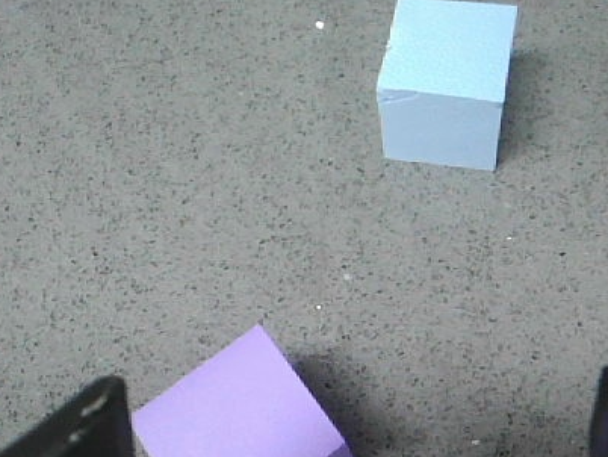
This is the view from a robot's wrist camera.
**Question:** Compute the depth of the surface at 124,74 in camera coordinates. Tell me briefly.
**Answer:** Around 18.0 inches.

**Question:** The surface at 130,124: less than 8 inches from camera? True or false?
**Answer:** false

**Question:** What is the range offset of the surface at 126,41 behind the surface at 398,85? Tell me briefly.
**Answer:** by 4.7 inches

